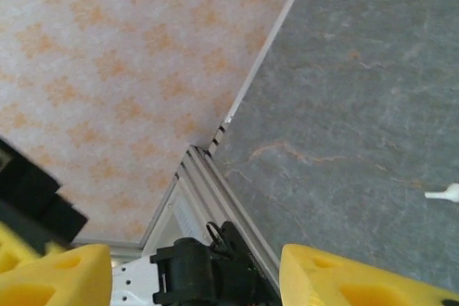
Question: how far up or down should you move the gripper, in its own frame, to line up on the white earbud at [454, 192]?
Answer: Down 12.2 cm.

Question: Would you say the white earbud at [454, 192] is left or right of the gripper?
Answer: Right.

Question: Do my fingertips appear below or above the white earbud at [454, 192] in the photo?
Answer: Below.

